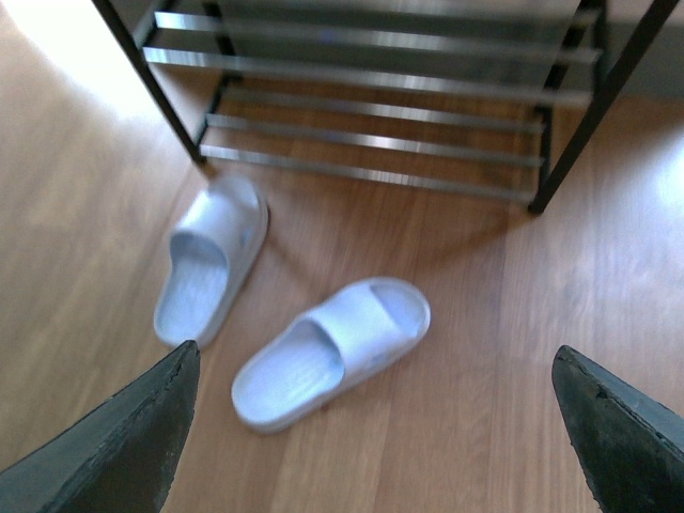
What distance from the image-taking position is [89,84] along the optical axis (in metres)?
0.74

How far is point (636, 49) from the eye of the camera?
0.33 metres

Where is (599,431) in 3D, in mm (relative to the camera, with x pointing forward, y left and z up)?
(83, -50, -33)

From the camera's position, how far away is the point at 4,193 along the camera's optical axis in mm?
649

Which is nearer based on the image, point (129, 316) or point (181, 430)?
point (181, 430)

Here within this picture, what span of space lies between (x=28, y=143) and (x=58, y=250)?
0.23 metres

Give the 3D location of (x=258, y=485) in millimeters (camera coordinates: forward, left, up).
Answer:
(448, 89, -238)

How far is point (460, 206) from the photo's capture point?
0.57 meters

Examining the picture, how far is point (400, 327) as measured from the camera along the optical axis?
473 mm

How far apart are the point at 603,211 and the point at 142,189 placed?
2.116 feet

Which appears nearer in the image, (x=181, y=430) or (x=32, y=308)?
(x=181, y=430)

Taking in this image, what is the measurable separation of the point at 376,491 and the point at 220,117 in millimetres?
564

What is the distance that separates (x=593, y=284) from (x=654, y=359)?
0.333ft

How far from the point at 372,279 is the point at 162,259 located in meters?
0.28

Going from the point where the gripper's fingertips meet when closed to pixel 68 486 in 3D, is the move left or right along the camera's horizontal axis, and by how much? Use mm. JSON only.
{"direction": "left", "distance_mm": 45}

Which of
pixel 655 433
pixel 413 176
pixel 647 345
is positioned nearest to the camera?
pixel 655 433

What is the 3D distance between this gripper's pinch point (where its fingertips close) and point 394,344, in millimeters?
374

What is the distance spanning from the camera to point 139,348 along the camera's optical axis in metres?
0.52

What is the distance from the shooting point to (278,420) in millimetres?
458

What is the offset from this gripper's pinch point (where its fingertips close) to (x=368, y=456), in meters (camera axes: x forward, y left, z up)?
(0.352, -0.020, -0.186)

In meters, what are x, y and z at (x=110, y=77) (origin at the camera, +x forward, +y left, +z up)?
(0.747, 0.411, 0.327)

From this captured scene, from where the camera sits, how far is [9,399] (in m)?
0.51

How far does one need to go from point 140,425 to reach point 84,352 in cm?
54.2

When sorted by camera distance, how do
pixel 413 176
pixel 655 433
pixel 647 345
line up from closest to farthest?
pixel 655 433 < pixel 647 345 < pixel 413 176

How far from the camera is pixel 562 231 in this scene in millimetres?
547

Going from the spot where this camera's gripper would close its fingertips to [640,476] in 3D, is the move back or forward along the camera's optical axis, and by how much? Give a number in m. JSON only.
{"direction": "back", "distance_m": 0.027}

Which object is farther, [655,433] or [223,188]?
[223,188]
